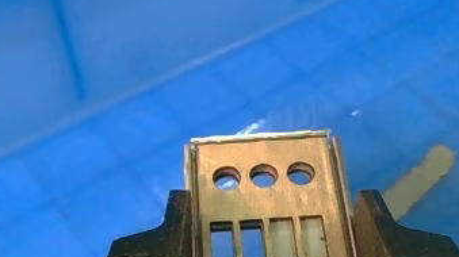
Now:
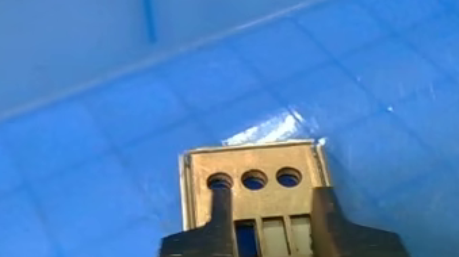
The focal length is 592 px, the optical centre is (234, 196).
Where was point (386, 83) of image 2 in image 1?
[295, 120]
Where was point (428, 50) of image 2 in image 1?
[332, 87]
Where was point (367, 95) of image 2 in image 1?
hidden
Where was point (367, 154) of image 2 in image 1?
hidden
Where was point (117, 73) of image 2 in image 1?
[52, 127]
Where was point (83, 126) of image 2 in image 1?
[23, 179]
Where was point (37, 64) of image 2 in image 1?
out of view
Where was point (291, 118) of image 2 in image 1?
hidden
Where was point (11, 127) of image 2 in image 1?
out of view
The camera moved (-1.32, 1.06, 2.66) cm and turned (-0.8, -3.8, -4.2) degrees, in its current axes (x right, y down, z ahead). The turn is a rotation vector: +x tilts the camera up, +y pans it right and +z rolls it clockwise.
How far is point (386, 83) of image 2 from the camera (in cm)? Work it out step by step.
Same point in image 1: (295, 120)
Lens distortion: small
Without the rotation = (295, 120) rotated by (0.8, 3.8, 4.2) degrees = (341, 117)
Disparity in x = 341 − 386 = -45 px
Pixels from centre = 341 − 234 = 107 px
Depth = (focal length × move right − pixels from centre × move ahead) ÷ disparity = (592 × (-1.32) − 107 × 2.66) ÷ (-45) = (-781.44 − 284.62) ÷ (-45) = -1066.06 ÷ (-45) = 23.7 cm
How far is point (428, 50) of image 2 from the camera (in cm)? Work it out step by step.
Same point in image 1: (332, 87)
Lens distortion: small
Without the rotation = (332, 87) rotated by (0.8, 3.8, 4.2) degrees = (381, 86)
Disparity in x = 381 − 428 = -47 px
Pixels from centre = 381 − 234 = 147 px
Depth = (focal length × move right − pixels from centre × move ahead) ÷ disparity = (592 × (-1.32) − 147 × 2.66) ÷ (-47) = (-781.44 − 391.02) ÷ (-47) = -1172.46 ÷ (-47) = 24.9 cm
